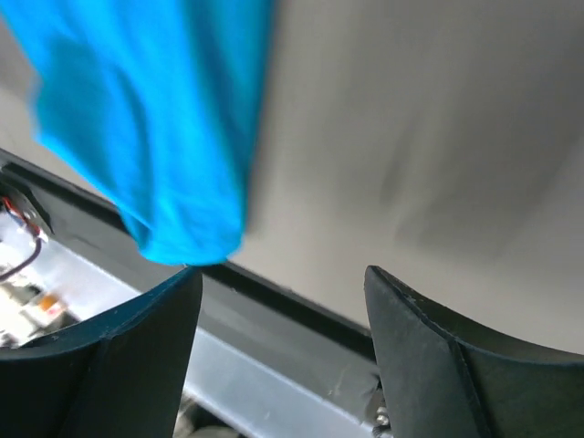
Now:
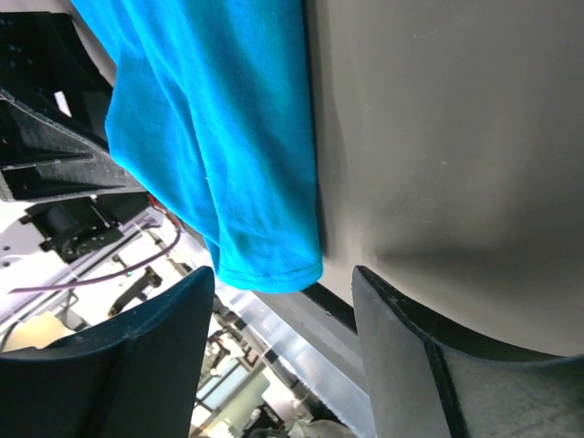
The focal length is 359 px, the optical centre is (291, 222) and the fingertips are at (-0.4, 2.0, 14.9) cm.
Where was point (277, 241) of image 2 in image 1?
[220, 211]
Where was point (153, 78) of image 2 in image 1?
[93, 66]
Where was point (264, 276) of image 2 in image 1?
[198, 247]
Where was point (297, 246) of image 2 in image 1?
[232, 217]
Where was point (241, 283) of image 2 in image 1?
[172, 256]
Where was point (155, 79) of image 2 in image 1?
[96, 67]
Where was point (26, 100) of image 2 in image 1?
out of view
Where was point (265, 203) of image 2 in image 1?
[217, 176]
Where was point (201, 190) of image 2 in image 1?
[138, 171]
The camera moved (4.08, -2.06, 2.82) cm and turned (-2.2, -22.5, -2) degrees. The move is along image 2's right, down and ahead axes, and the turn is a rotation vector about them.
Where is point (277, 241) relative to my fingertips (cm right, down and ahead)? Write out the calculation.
Match in image 1: (220, 211)
Lens distortion: small
Without the rotation = (220, 211) rotated by (2.2, 22.5, 2) degrees = (363, 197)
Disparity in x = 363 - 277 = 86 px
Pixels from centre = 363 - 291 = 72 px
Depth = (focal length * move right - pixels from centre * move ahead) / disparity = (359 * 4.08 - 72 * 2.82) / 86 = (1464.72 - 203.04) / 86 = 1261.68 / 86 = 14.7 cm
Right of the camera = (x - centre x) * depth / focal length = (277 - 291) * 14.7 / 359 = -0.6 cm
Down from the camera = (y - centre y) * depth / focal length = (241 - 222) * 14.7 / 359 = 0.8 cm
From the fingertips = (right, down, depth) - fingertips = (-0.6, 0.8, 14.7) - (-0.4, 2.0, 14.9) = (-0.2, -1.2, -0.2) cm
If I closed now, would that point be between the fingertips? maybe
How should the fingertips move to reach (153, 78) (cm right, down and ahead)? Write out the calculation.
Match in image 1: (93, 66)
Lens distortion: small
Without the rotation = (93, 66) rotated by (2.2, 22.5, 2) degrees = (254, 65)
Disparity in x = 254 - 153 = 101 px
Pixels from centre = 254 - 291 = -37 px
Depth = (focal length * move right - pixels from centre * move ahead) / disparity = (359 * 4.08 - (-37) * 2.82) / 101 = (1464.72 - (-104.34)) / 101 = 1569.06 / 101 = 15.5 cm
Right of the camera = (x - centre x) * depth / focal length = (153 - 291) * 15.5 / 359 = -6.0 cm
Down from the camera = (y - centre y) * depth / focal length = (78 - 222) * 15.5 / 359 = -6.2 cm
From the fingertips = (right, down, depth) - fingertips = (-6.0, -6.2, 15.5) - (-0.4, 2.0, 14.9) = (-5.6, -8.2, 0.6) cm
If I closed now, would that point be between the fingertips? no
